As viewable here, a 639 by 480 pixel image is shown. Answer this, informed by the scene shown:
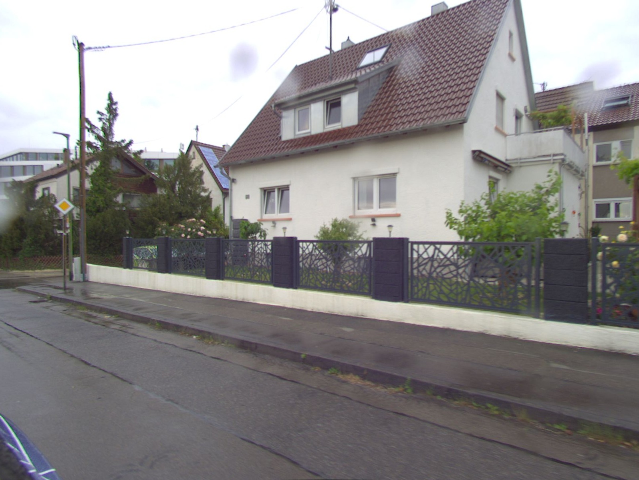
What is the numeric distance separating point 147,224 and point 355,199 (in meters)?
20.4

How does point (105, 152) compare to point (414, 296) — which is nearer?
point (414, 296)

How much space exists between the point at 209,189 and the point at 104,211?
41.5 ft

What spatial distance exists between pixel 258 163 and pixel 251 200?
1.44 metres

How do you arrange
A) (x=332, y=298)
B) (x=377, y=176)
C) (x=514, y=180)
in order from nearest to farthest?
(x=332, y=298), (x=377, y=176), (x=514, y=180)

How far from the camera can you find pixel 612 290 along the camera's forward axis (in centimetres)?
490

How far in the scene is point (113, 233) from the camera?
84.2 ft

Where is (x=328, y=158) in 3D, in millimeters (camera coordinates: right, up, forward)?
(295, 2624, 13212)

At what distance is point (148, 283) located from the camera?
13.0m

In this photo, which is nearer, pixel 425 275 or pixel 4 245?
pixel 425 275

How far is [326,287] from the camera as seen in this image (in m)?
9.37

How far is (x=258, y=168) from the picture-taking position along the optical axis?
15.5 metres

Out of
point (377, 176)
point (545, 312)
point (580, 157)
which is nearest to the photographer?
point (545, 312)

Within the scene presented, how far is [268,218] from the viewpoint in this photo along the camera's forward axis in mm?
15300

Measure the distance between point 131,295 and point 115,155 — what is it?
18.2 metres

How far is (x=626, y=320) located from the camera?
15.9 ft

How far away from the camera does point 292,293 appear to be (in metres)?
8.55

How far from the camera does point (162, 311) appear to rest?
490 inches

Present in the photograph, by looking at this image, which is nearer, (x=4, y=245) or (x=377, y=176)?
(x=377, y=176)

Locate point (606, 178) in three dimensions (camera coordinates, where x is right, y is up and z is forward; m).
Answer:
(13.91, 2.92, 18.96)

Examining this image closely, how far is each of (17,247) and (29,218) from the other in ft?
7.73

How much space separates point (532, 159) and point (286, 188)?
840cm

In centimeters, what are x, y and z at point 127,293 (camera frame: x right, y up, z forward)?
(-636, -170, 1342)
